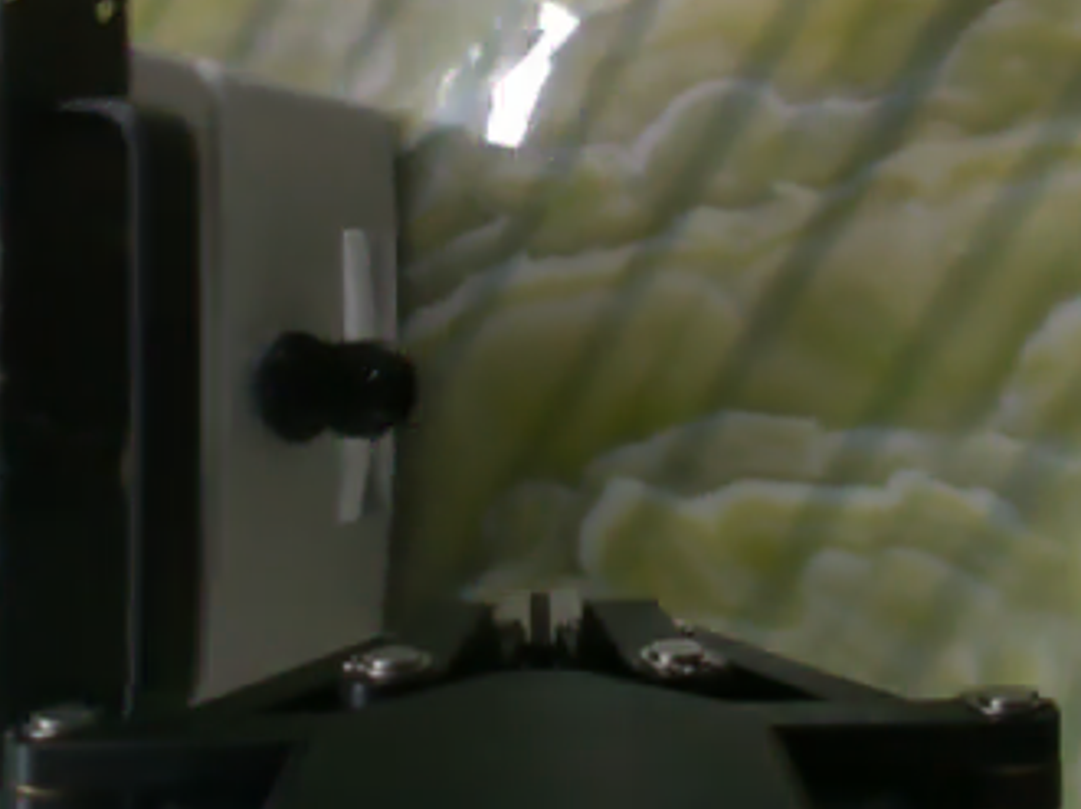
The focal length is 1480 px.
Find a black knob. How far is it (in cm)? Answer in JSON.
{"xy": [332, 384], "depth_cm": 37.2}
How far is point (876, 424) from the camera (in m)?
0.40
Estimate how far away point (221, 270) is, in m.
0.37
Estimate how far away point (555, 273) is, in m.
0.44
